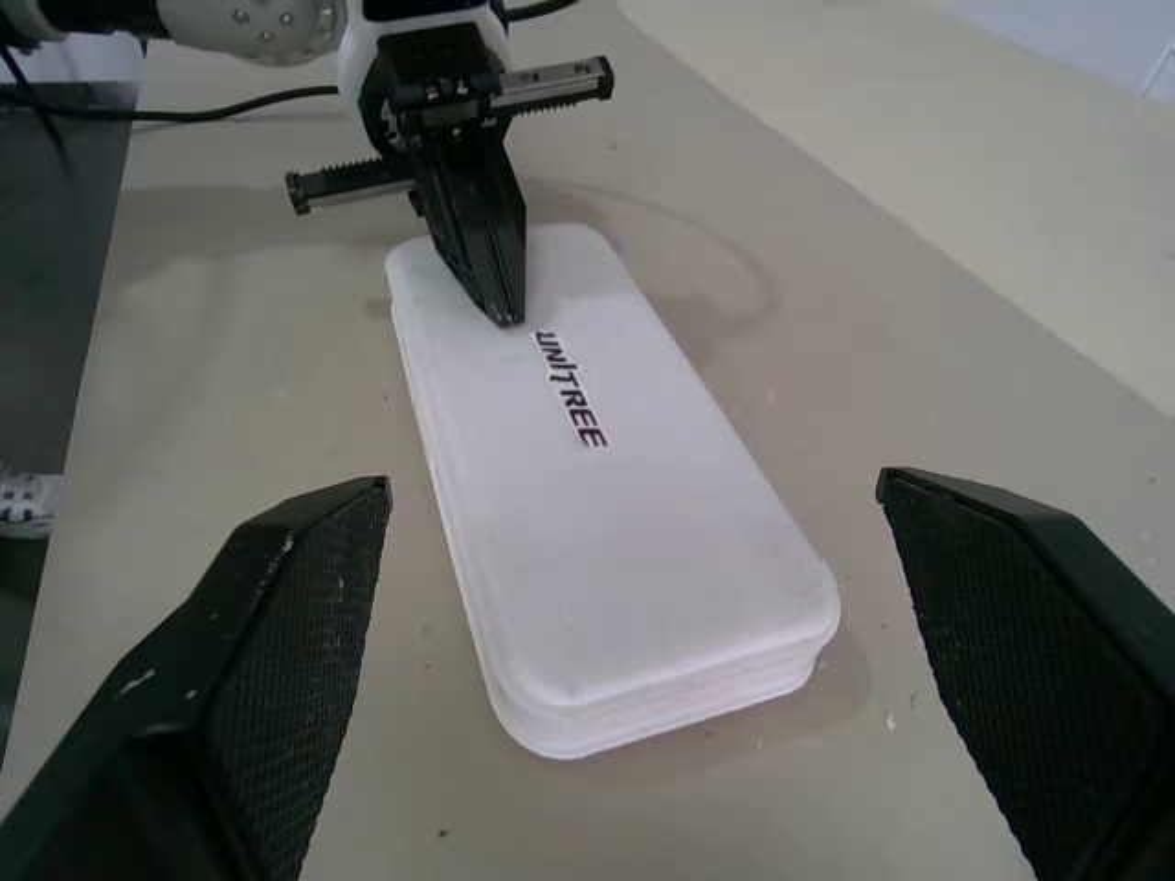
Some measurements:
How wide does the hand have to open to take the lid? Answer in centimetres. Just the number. 8.9
